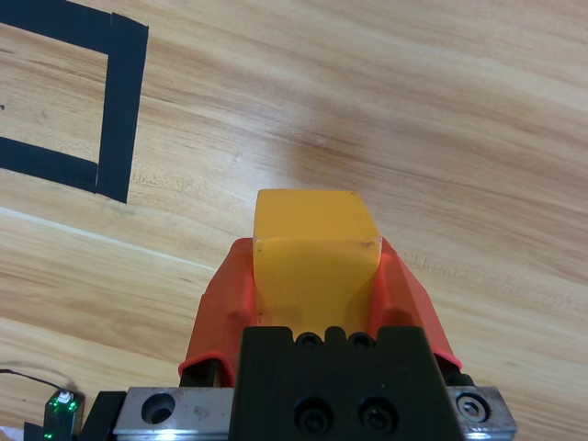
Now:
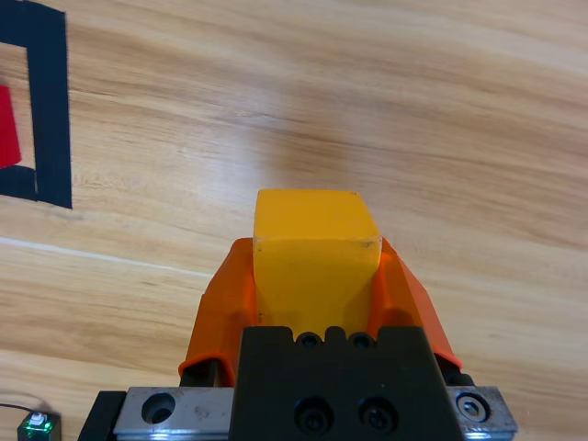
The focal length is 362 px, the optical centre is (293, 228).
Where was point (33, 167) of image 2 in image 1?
[97, 162]
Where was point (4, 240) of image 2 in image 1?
[59, 226]
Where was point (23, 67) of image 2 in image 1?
[102, 72]
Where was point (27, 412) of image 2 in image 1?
[55, 390]
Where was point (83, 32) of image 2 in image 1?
[162, 45]
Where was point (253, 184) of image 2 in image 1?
hidden
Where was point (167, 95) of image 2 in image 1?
[229, 108]
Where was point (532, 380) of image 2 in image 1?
[543, 412]
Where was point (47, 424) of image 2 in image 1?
[73, 403]
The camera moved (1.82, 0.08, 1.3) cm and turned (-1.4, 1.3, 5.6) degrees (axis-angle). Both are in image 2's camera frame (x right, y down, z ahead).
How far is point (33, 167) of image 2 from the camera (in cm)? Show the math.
In image 1: (97, 162)
Lens distortion: small
Corrected for the turn = (97, 162) rotated by (1.4, -1.3, -5.6) degrees = (79, 172)
Shift in x = 79 − 33 = 46 px
Pixels from centre = 79 − 293 = -214 px
Depth = (focal length × move right − pixels from centre × move ahead) / shift = (362 × 1.82 − (-214) × 1.3) / 46 = (658.84 − (-278.2)) / 46 = 937.04 / 46 = 20.4 cm
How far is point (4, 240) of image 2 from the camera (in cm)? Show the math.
In image 1: (59, 226)
Lens distortion: small
Corrected for the turn = (59, 226) rotated by (1.4, -1.3, -5.6) degrees = (48, 241)
Shift in x = 48 − 4 = 44 px
Pixels from centre = 48 − 293 = -245 px
Depth = (focal length × move right − pixels from centre × move ahead) / shift = (362 × 1.82 − (-245) × 1.3) / 44 = (658.84 − (-318.5)) / 44 = 977.34 / 44 = 22.2 cm
